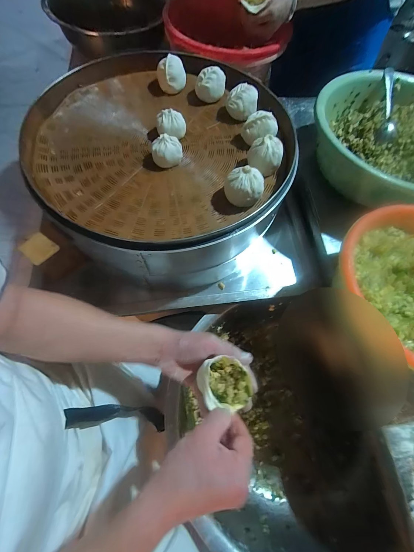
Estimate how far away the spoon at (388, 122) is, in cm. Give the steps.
Opposite edges: (391, 68), (384, 142)
Real span parallel to the image plane ≈ 17.3 cm
Apparent span = sqrt((391 - 384)^2 + (142 - 68)^2) = 74 px
Focal length ≈ 240 px
Distance from the camera = focal length * real span / apparent span = 240 * 17.3 / 74 = 56.1 cm
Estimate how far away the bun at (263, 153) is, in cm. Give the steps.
Opposite edges: (277, 137), (253, 167)
Real span parallel to the image plane ≈ 7.0 cm
Apparent span = sqrt((277 - 253)^2 + (167 - 137)^2) = 38 px
Distance from the camera = focal length * real span / apparent span = 240 * 7.0 / 38 = 44.2 cm
